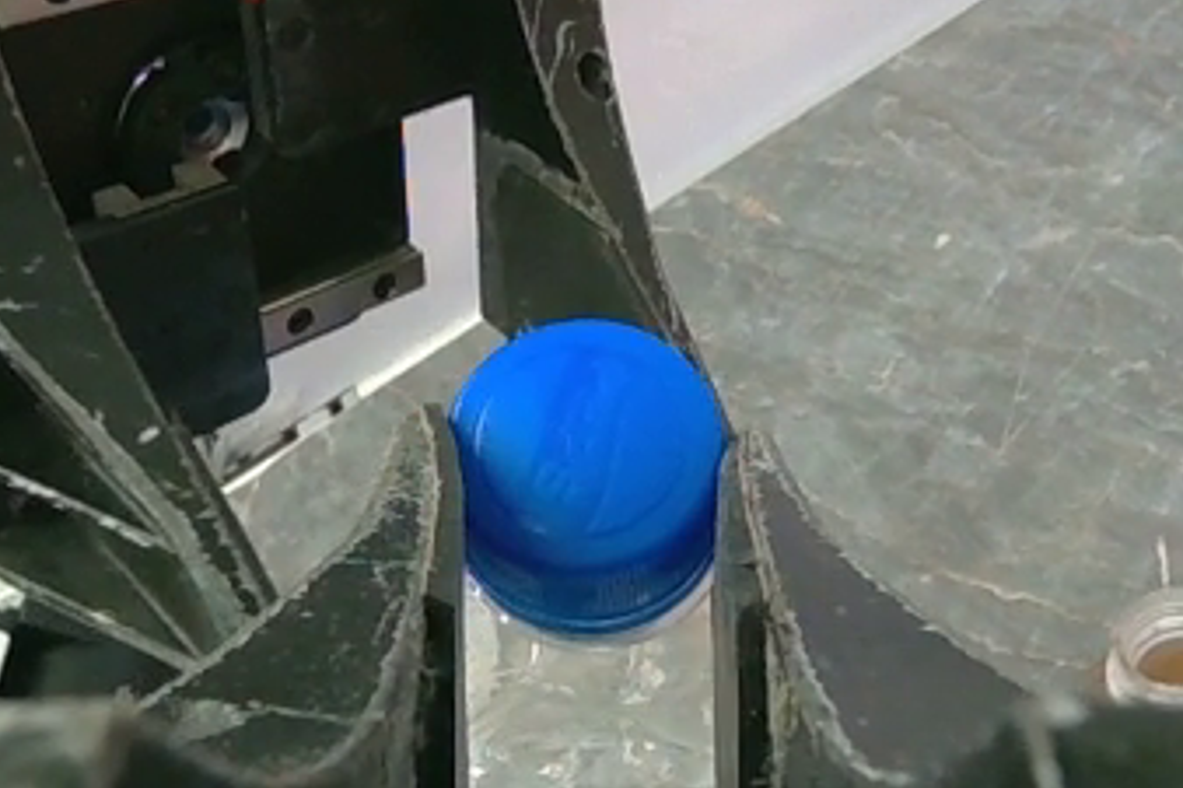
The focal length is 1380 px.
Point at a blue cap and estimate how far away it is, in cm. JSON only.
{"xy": [586, 429], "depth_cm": 13.8}
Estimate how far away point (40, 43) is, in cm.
21.4
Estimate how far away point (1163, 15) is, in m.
0.715
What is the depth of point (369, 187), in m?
0.274
